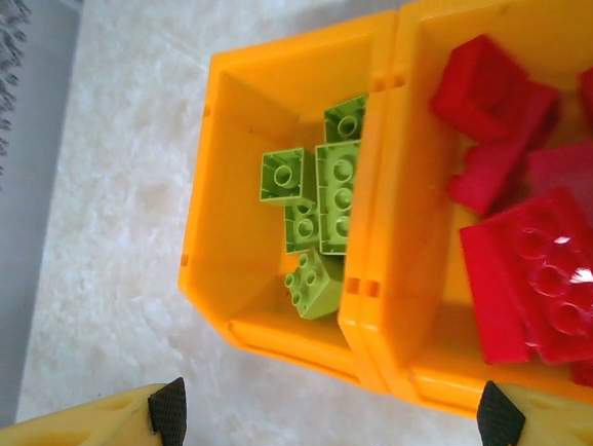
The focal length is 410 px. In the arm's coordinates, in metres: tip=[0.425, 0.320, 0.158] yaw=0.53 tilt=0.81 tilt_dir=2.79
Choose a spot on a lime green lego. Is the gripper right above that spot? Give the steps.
Lime green lego: pixel (313, 285)
Going straight down, the gripper lands at: (473, 353)
Error right in the picture ≈ -0.080 m
Error up in the picture ≈ 0.036 m
Picture right, in the arm's axes = (cos(yaw), sin(yaw)) = (cos(0.53), sin(0.53)) = (0.863, 0.506)
Picture up, in the arm's axes = (-sin(yaw), cos(yaw)) = (-0.506, 0.863)
Move = error right × picture right + error up × picture up = -0.080 × (0.863, 0.506) + 0.036 × (-0.506, 0.863) = (-0.087, -0.009) m
Target = tip + move = (0.425, 0.320) + (-0.087, -0.009) = (0.338, 0.311) m
Length of the move = √((-0.087)² + (-0.009)²) = 0.087 m
Lined up (within 0.02 m)? 0.087 ≥ 0.02, so no
